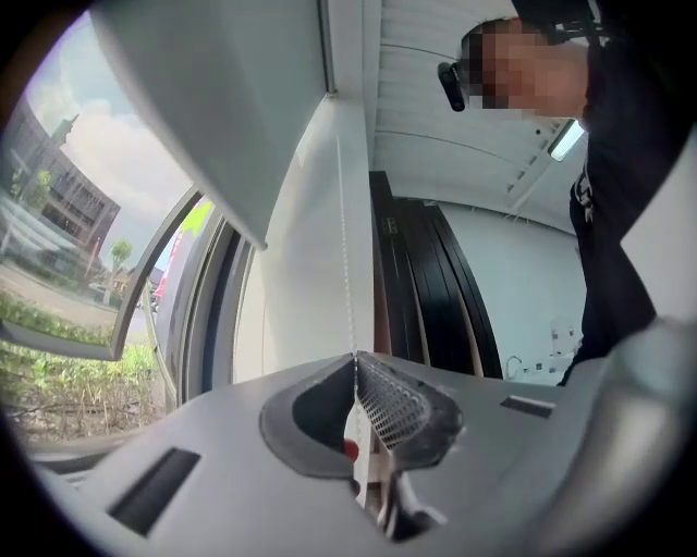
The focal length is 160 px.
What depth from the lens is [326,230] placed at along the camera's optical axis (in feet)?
1.07

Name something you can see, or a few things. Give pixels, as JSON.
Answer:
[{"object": "bead chain", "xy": [349, 288]}]

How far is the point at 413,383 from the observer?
0.07 meters

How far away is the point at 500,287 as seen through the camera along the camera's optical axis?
51.93 inches

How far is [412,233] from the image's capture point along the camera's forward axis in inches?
20.54

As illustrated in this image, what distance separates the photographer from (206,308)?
0.715 ft

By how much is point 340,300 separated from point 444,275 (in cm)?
36.9

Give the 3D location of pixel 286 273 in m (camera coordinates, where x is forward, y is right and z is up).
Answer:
(0.294, -0.117, 0.008)

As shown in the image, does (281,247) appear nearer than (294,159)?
Yes

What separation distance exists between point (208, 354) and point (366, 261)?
319 mm

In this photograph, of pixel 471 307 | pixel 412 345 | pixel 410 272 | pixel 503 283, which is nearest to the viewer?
pixel 412 345

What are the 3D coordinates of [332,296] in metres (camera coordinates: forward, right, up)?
(0.277, -0.030, -0.032)

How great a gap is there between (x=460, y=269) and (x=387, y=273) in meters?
0.30

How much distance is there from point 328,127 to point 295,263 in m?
0.60

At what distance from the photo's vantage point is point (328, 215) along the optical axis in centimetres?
33.9

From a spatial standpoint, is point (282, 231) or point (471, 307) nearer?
point (282, 231)

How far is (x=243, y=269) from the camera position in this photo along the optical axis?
28.5cm

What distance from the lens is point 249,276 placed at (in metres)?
0.29
